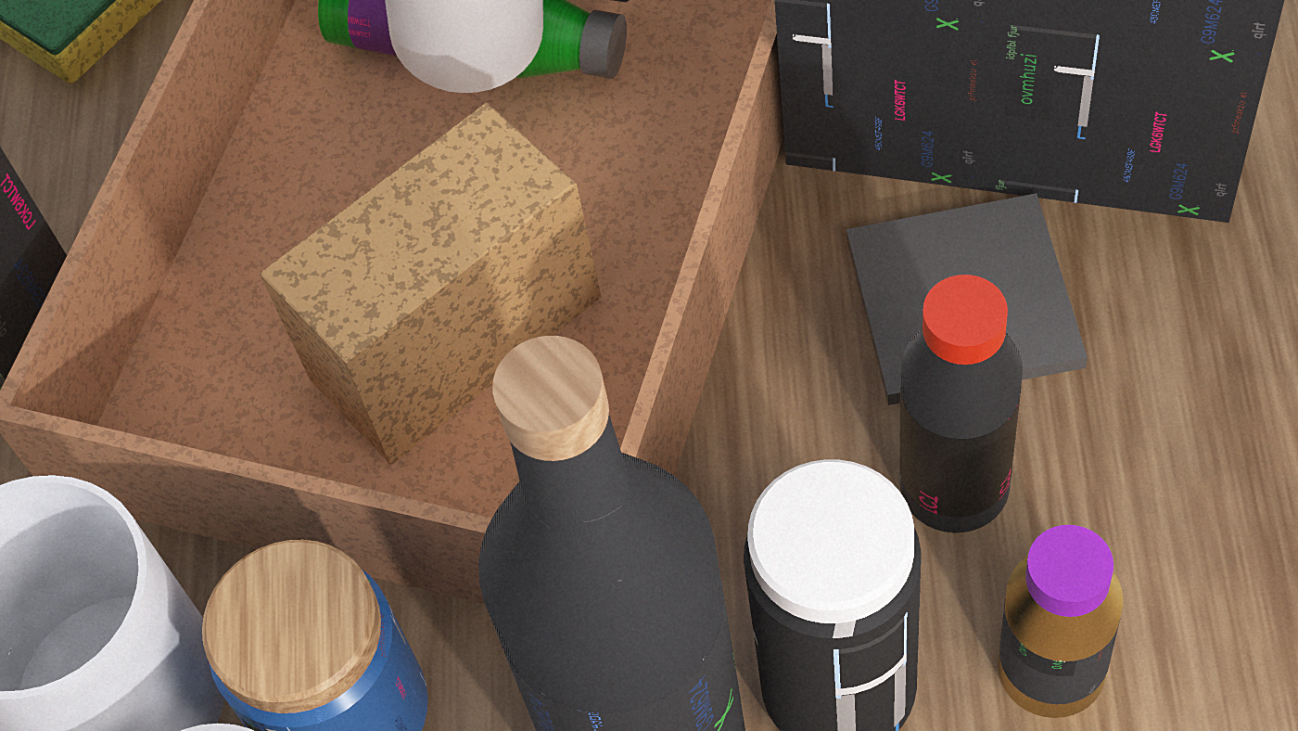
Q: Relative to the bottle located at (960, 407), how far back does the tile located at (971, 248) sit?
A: About 14.4 centimetres.
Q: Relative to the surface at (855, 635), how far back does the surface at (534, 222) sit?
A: About 14.0 centimetres.
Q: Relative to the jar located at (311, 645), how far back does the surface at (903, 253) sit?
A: About 16.2 centimetres.
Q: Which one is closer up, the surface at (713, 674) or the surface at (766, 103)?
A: It's the surface at (713, 674).
